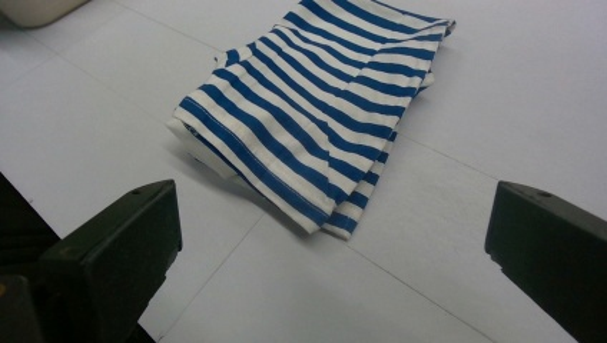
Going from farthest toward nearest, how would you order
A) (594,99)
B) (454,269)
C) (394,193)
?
(594,99)
(394,193)
(454,269)

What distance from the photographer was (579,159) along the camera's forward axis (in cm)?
20.5

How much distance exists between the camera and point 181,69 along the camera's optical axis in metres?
0.293

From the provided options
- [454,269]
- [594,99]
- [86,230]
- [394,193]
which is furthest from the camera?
[594,99]

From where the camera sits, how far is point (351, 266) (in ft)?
0.604

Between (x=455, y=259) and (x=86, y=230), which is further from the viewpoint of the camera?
(x=455, y=259)

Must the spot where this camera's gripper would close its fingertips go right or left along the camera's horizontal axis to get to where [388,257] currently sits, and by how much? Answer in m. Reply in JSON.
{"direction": "right", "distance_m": 0.042}

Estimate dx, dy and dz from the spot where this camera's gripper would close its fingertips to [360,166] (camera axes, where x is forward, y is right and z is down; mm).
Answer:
(82, 27, -9)

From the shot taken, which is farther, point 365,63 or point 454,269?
point 365,63

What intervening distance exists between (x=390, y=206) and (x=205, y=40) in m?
0.245

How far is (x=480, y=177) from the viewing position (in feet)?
0.674

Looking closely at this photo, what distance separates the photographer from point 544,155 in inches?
8.23

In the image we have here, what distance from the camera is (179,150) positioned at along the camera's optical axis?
243mm

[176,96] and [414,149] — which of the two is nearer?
[414,149]

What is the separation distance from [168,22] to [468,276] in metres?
0.364

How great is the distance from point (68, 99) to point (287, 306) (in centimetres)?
27.7

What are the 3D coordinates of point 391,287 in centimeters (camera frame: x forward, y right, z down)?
(17.6, 5.0, 6.6)

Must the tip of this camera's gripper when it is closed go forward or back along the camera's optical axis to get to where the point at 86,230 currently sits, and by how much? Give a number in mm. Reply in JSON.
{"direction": "back", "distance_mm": 49}

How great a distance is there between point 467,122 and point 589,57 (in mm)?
123

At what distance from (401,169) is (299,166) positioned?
0.071 m

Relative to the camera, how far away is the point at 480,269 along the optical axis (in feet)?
0.578

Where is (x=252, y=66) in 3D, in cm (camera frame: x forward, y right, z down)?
(22.6, -3.7, -7.6)

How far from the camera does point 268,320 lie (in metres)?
0.173

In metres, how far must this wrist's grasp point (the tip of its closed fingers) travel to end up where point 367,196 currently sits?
0.095

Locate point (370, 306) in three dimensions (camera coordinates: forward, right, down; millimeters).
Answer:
(172, 37, 75)

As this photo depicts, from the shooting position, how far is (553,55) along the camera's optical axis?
25.5 cm

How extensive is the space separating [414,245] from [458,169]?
6.4 cm
